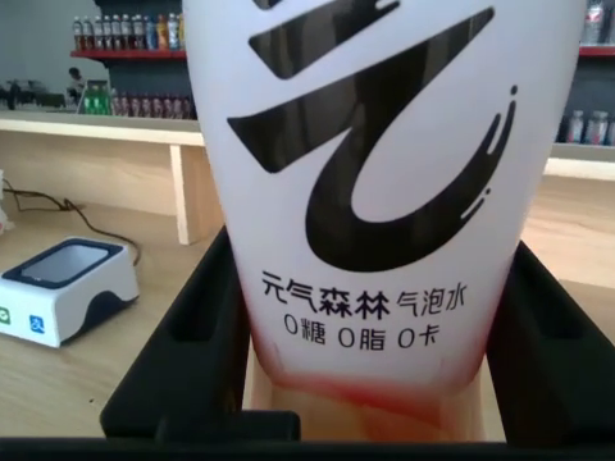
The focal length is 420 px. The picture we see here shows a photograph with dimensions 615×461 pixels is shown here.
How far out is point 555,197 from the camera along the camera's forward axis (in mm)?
501

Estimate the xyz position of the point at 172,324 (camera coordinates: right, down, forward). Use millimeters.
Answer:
(-26, 19, 85)

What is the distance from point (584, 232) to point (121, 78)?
111.91 inches

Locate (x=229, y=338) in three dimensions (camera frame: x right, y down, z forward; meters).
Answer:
(-0.015, 0.021, 0.083)

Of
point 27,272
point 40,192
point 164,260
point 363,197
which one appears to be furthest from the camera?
point 40,192

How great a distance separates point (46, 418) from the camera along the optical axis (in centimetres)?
34.7

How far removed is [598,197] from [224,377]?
549 mm

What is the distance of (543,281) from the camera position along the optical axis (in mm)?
88

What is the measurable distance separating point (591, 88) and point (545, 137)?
2063 millimetres

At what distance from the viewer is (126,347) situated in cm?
42.5

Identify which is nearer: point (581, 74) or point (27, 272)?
point (27, 272)

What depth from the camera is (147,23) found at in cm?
228.1

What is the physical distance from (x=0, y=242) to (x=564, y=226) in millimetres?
815

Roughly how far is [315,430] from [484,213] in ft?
0.195

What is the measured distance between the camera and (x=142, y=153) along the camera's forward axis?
778mm

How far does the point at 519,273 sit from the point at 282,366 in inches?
2.23

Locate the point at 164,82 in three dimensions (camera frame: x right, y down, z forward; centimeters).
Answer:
(-85.1, -89.1, 258.8)

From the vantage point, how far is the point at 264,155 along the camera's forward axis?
65 millimetres

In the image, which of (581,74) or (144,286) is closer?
(144,286)

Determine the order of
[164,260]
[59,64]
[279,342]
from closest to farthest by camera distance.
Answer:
[279,342], [164,260], [59,64]

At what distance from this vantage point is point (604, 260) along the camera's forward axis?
50.4 centimetres

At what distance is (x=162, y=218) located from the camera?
0.779 meters

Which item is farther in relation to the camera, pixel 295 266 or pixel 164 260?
pixel 164 260
